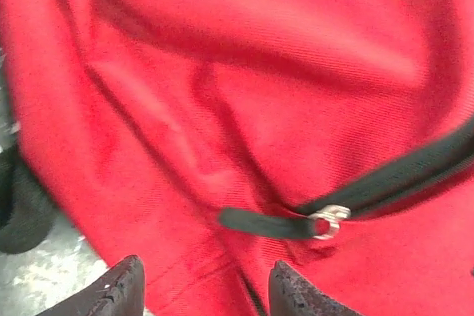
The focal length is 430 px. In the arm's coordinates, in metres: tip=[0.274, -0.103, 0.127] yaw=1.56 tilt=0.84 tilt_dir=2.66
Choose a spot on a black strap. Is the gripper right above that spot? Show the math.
Black strap: pixel (5, 198)
Where the gripper would land: (134, 230)
Gap right in the picture: about -0.058 m
Gap up in the picture: about 0.016 m
Picture right, in the arm's axes = (cos(yaw), sin(yaw)) = (cos(1.56), sin(1.56)) = (0.011, 1.000)
Picture up, in the arm's axes = (-sin(yaw), cos(yaw)) = (-1.000, 0.011)
Move = gap right * picture right + gap up * picture up = -0.058 * (0.011, 1.000) + 0.016 * (-1.000, 0.011) = (-0.017, -0.058) m
Target = tip + move = (0.274, -0.103) + (-0.017, -0.058) = (0.257, -0.161) m
Distance to move = sqrt((-0.017)^2 + (-0.058)^2) = 0.060 m
Lined up (within 0.02 m)? 0.060 >= 0.02, so no
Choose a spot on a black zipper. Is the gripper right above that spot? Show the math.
Black zipper: pixel (423, 168)
Where the gripper would land: (134, 230)
Gap right in the picture: about 0.106 m
Gap up in the picture: about 0.033 m
Picture right, in the arm's axes = (cos(yaw), sin(yaw)) = (cos(1.56), sin(1.56)) = (0.011, 1.000)
Picture up, in the arm's axes = (-sin(yaw), cos(yaw)) = (-1.000, 0.011)
Move = gap right * picture right + gap up * picture up = 0.106 * (0.011, 1.000) + 0.033 * (-1.000, 0.011) = (-0.032, 0.106) m
Target = tip + move = (0.274, -0.103) + (-0.032, 0.106) = (0.242, 0.003) m
Distance to move = sqrt((-0.032)^2 + 0.106^2) = 0.111 m
Lined up (within 0.02 m)? 0.111 >= 0.02, so no
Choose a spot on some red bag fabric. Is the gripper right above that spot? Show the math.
Red bag fabric: pixel (405, 97)
Where the gripper would land: (134, 230)
Gap right in the picture: about 0.099 m
Gap up in the picture: about 0.064 m
Picture right, in the arm's axes = (cos(yaw), sin(yaw)) = (cos(1.56), sin(1.56)) = (0.011, 1.000)
Picture up, in the arm's axes = (-sin(yaw), cos(yaw)) = (-1.000, 0.011)
Move = gap right * picture right + gap up * picture up = 0.099 * (0.011, 1.000) + 0.064 * (-1.000, 0.011) = (-0.063, 0.100) m
Target = tip + move = (0.274, -0.103) + (-0.063, 0.100) = (0.211, -0.003) m
Distance to move = sqrt((-0.063)^2 + 0.100^2) = 0.118 m
Lined up (within 0.02 m)? 0.118 >= 0.02, so no
